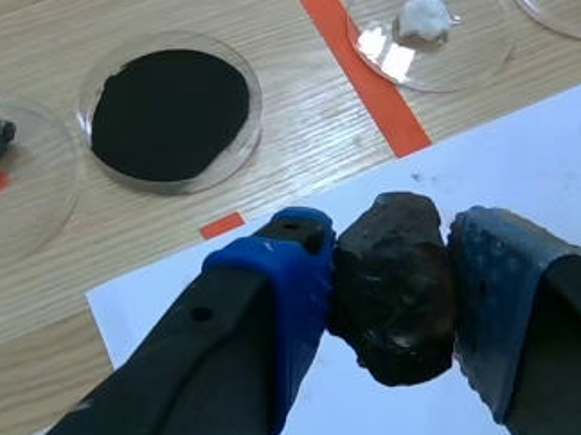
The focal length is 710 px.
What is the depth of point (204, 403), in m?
0.092
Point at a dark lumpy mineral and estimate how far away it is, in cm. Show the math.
Location: (393, 295)
Edges: (333, 285), (454, 292)
Size in the image = sqrt((454 - 333)^2 + (292 - 285)^2) = 121 px
True size: about 2.3 cm
Depth = focal length * true size / size in the image = 710 * 2.3 / 121 = 13.5 cm
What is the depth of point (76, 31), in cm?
36.0
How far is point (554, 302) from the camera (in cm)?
10.7
